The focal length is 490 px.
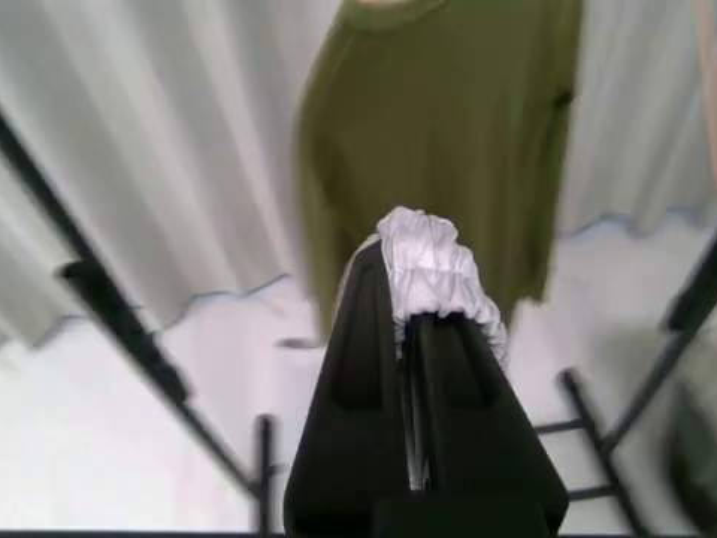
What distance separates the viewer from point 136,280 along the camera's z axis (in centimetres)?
124.4

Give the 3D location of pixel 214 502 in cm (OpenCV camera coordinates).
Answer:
(-30.5, 49.6, 101.0)

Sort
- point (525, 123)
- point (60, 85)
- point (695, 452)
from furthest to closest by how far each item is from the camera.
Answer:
1. point (60, 85)
2. point (695, 452)
3. point (525, 123)

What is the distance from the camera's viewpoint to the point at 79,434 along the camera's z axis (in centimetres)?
114.9

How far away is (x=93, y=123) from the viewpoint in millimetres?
995

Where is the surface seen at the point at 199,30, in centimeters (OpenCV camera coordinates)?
(-29.7, -44.7, 89.5)

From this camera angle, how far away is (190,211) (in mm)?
1181

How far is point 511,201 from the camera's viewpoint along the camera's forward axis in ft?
1.795

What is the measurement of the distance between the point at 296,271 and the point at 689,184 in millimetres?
1132

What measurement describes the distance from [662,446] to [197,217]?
1.168m

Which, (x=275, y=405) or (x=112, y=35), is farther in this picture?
(x=275, y=405)

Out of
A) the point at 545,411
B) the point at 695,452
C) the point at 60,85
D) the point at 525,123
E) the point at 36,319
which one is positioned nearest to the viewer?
the point at 525,123

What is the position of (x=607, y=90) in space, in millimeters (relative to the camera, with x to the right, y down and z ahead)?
(581, -417, 1125)

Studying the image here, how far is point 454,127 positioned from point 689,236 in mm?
1355

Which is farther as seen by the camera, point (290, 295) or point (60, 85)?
point (290, 295)

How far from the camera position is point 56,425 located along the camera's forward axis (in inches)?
46.12

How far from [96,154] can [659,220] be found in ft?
4.816

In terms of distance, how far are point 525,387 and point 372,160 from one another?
98.2cm

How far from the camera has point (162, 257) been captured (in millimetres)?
1269

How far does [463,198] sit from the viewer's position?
1.432 ft

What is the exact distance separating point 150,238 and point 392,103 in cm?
107.1

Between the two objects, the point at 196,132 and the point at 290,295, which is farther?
the point at 290,295

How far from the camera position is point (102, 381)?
1247 millimetres
